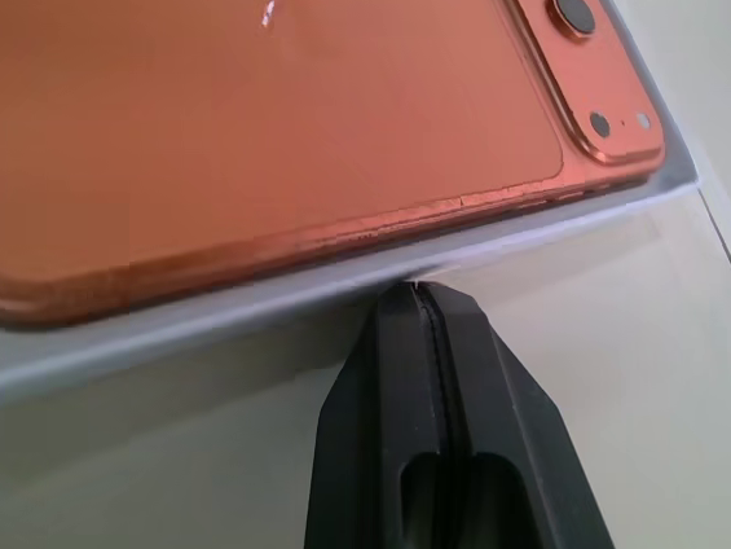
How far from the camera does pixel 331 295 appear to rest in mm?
80

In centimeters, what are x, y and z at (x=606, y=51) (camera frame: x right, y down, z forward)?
(6.2, -5.7, 12.9)

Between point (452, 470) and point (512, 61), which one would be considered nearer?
point (452, 470)

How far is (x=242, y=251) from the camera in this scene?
7.1 centimetres

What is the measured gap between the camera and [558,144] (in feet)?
0.36

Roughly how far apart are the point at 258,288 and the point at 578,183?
7.4 cm

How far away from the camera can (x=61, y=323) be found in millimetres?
64

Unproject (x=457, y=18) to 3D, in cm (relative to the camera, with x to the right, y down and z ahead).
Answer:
(2.0, -5.6, 11.1)

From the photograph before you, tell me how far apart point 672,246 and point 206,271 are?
0.543 ft

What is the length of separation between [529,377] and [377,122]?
0.05 meters

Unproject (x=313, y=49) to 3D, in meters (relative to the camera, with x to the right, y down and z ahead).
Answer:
(-0.009, -0.039, 0.088)

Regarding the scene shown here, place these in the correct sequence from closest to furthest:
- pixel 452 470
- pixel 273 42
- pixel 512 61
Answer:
1. pixel 452 470
2. pixel 273 42
3. pixel 512 61

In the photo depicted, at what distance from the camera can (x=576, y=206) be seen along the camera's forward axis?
0.12 metres

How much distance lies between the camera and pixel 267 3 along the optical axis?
0.285ft

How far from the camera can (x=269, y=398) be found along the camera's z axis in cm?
8.8

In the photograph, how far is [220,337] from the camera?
0.08m

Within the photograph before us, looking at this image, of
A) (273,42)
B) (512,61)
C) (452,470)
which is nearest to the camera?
(452,470)

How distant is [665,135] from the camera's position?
0.457 feet

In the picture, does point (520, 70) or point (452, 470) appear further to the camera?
point (520, 70)

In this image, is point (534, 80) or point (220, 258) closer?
point (220, 258)

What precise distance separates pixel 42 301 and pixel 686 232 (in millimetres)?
197

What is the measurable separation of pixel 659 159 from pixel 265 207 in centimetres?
10.5
